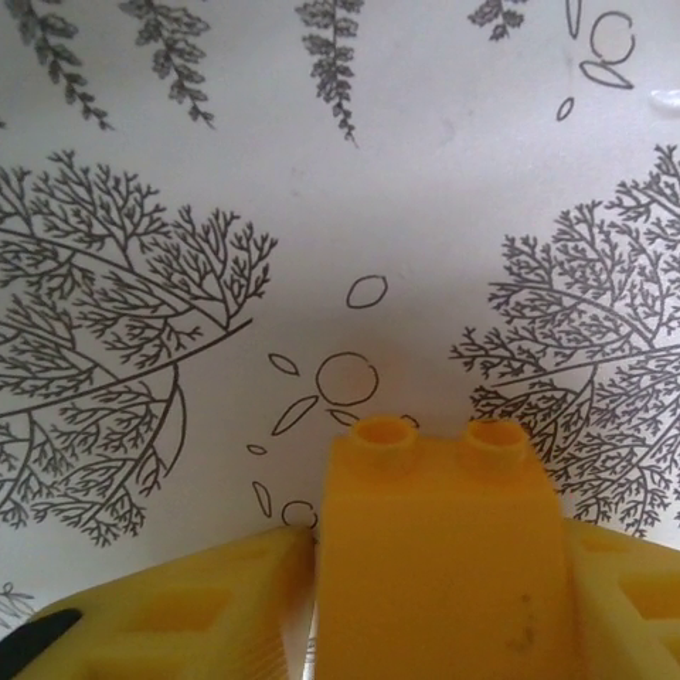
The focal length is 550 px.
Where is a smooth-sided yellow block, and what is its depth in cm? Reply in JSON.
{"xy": [444, 581], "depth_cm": 6.9}
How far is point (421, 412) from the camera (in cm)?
8.5
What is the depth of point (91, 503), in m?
0.087
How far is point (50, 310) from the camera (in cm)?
7.6
